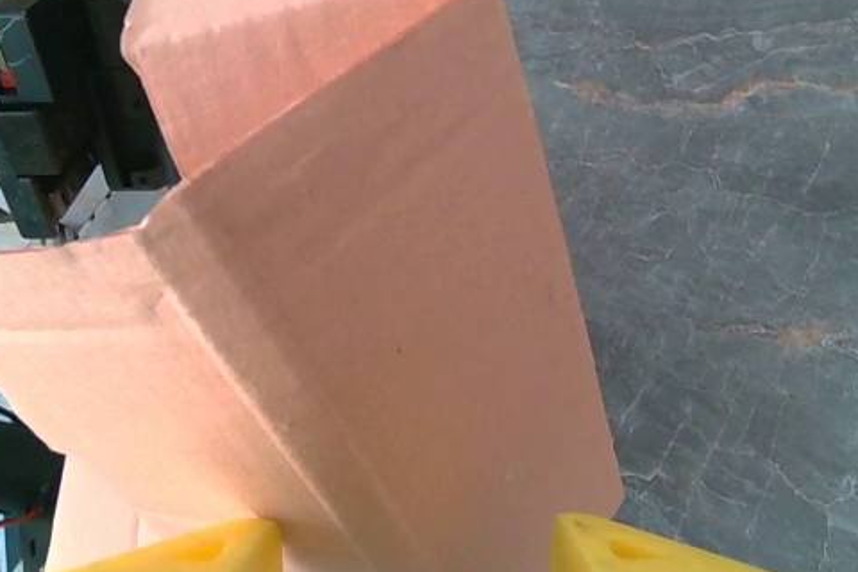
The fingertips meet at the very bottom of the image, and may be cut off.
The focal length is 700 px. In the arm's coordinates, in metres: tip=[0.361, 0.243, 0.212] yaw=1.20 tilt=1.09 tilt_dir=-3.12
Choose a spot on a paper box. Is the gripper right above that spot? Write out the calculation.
Paper box: at (369, 270)
Spot straight below the gripper: (415, 546)
Gap right in the picture: about 0.014 m (as if seen from straight overhead; perspective puts the point's pixel left of the landing spot)
Gap up in the picture: about 0.026 m
Picture right, in the arm's axes = (cos(yaw), sin(yaw)) = (cos(1.20), sin(1.20)) = (0.362, 0.932)
Picture up, in the arm's axes = (-sin(yaw), cos(yaw)) = (-0.932, 0.362)
Move = gap right * picture right + gap up * picture up = 0.014 * (0.362, 0.932) + 0.026 * (-0.932, 0.362) = (-0.019, 0.022) m
Target = tip + move = (0.361, 0.243) + (-0.019, 0.022) = (0.342, 0.265) m
Distance to move = sqrt((-0.019)^2 + 0.022^2) = 0.029 m
Lined up (within 0.02 m)? 0.029 >= 0.02, so no
